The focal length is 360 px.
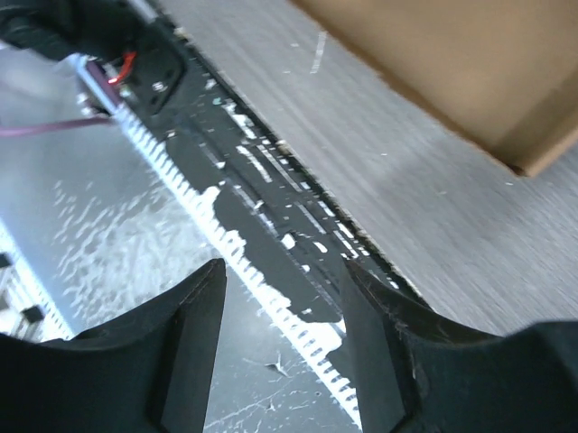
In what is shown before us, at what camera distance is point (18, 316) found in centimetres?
61.2

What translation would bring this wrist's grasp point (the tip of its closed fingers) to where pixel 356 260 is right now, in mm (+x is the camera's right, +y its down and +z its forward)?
(67, 18, 170)

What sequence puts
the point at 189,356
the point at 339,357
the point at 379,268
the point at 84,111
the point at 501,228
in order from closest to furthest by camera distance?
1. the point at 189,356
2. the point at 501,228
3. the point at 379,268
4. the point at 339,357
5. the point at 84,111

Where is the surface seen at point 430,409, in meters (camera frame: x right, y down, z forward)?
(0.025, 0.032, 0.060)

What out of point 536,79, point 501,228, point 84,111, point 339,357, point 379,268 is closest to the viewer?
point 536,79

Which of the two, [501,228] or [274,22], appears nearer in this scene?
[501,228]

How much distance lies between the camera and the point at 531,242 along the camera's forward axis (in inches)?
10.01

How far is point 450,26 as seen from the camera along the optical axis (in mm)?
254

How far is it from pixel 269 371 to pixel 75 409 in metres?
0.365

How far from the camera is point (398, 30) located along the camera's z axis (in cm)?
26.9

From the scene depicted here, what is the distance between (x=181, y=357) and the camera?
8.6 centimetres

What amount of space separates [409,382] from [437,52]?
0.266 meters

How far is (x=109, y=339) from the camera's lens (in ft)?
0.217

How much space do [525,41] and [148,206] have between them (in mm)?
393

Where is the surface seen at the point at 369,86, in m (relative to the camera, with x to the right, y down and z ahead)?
(0.070, -0.109, 0.287)

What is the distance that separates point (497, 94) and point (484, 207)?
3.18 inches

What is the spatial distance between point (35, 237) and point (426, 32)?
609mm

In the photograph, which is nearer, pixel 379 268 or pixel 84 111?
pixel 379 268

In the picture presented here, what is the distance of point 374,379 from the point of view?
88 mm

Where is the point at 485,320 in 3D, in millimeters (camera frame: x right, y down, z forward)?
(159, 79, 278)

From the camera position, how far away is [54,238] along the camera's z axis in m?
0.535

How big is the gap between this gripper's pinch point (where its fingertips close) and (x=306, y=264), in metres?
0.196

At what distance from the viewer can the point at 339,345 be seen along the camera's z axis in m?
0.341

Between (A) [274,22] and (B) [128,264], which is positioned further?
(B) [128,264]

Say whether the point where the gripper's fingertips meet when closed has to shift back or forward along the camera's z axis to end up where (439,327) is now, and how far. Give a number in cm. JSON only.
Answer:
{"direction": "back", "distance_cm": 7.5}

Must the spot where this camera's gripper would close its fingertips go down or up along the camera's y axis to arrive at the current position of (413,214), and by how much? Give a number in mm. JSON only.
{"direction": "up", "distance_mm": 23}

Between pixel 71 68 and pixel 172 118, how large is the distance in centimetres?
18.5
